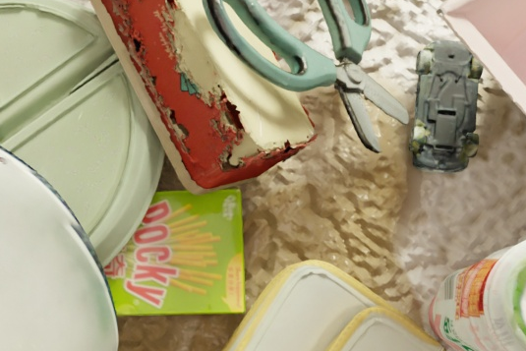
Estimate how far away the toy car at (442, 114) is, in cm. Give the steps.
Endpoints: (451, 40), (442, 172)
Actual span ≈ 8.8 cm
Span in the image = √((451 - 442)² + (172 - 40)²) = 132 px
Focal length ≈ 900 px
Depth = focal length × actual span / span in the image = 900 × 8.8 / 132 = 60.0 cm
